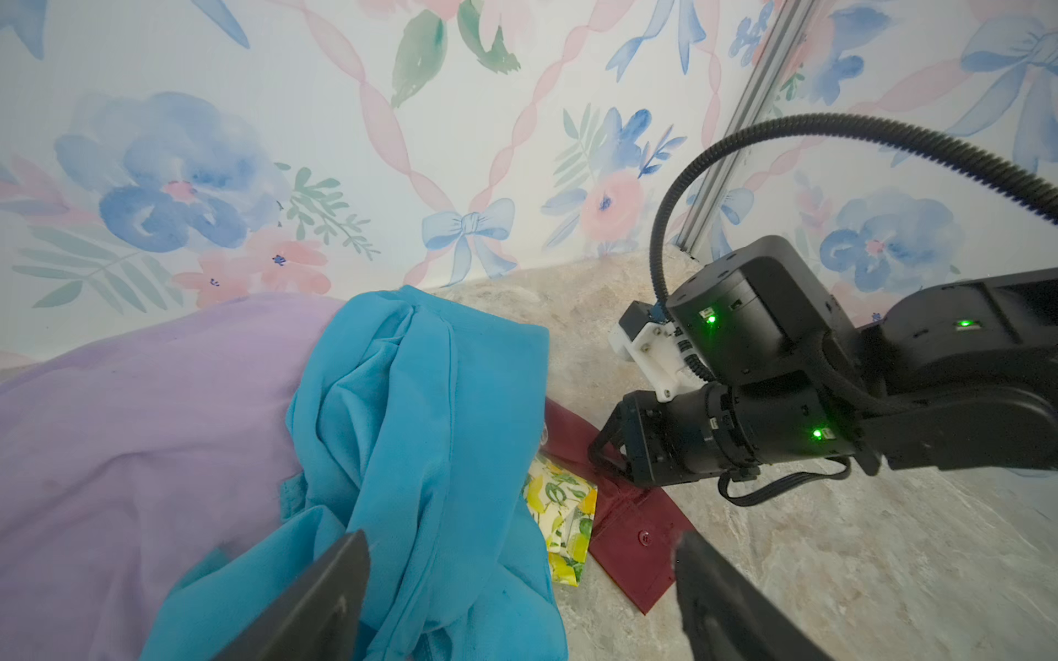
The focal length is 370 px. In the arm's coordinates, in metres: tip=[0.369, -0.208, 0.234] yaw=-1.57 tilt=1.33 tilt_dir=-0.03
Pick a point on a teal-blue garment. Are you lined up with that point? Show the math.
Teal-blue garment: pixel (423, 435)
Where the gripper would land if lowered straight down: below the picture
Offset right in the picture ≈ -0.043 m
Offset up in the picture ≈ 0.092 m
Picture right, in the arm's axes = (cos(yaw), sin(yaw)) = (cos(-1.57), sin(-1.57)) = (0.001, -1.000)
Picture up, in the arm's axes = (-sin(yaw), cos(yaw)) = (1.000, 0.001)
Move = offset right × picture right + offset up × picture up = -0.043 × (0.001, -1.000) + 0.092 × (1.000, 0.001) = (0.092, 0.043) m
Target = tip + move = (0.369, -0.208) + (0.092, 0.043) = (0.461, -0.165) m
Distance to move = √(0.092² + 0.043²) = 0.102 m
Lined up (within 0.02 m)? 0.102 ≥ 0.02, so no
